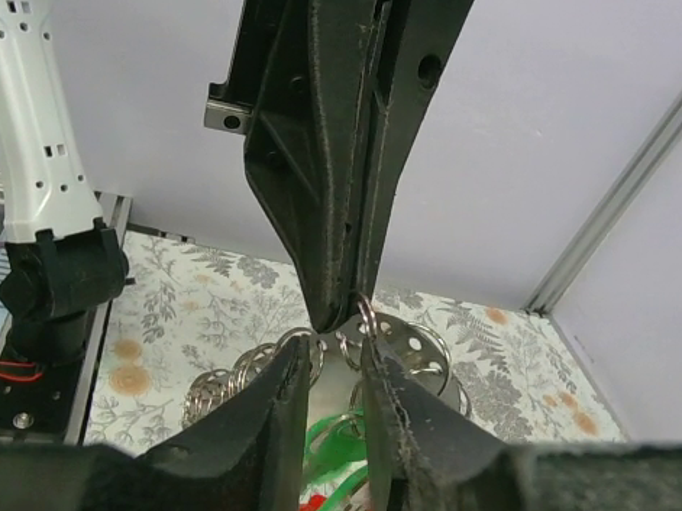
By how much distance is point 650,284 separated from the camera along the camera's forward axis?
0.84 meters

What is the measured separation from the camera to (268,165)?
20.2 centimetres

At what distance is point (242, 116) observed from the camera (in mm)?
206

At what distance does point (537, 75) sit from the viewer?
0.79 meters

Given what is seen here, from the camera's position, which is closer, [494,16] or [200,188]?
[494,16]

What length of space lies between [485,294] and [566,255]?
0.15 m

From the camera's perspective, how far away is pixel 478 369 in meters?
0.79

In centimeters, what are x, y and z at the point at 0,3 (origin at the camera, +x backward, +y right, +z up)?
(-40.3, -24.1, 17.9)

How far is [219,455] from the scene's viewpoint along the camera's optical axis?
72mm

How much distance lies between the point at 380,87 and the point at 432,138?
669 millimetres

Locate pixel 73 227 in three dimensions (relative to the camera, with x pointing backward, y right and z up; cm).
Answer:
(-45.4, -21.6, 2.2)

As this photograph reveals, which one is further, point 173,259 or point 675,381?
point 675,381

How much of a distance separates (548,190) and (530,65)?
213mm

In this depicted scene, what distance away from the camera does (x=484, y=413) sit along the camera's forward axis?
71.9 cm

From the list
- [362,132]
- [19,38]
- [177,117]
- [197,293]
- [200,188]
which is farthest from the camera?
[200,188]

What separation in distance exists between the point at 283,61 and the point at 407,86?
0.04 metres

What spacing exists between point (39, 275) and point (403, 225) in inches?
22.46

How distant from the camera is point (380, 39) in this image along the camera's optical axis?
0.17 metres

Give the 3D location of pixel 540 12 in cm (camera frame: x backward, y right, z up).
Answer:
(-73.5, 25.6, 31.2)

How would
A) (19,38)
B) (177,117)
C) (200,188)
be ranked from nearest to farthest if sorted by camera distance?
1. (19,38)
2. (177,117)
3. (200,188)

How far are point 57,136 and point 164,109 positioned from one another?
0.30m

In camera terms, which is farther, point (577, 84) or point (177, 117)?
point (577, 84)

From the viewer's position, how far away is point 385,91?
0.17 m
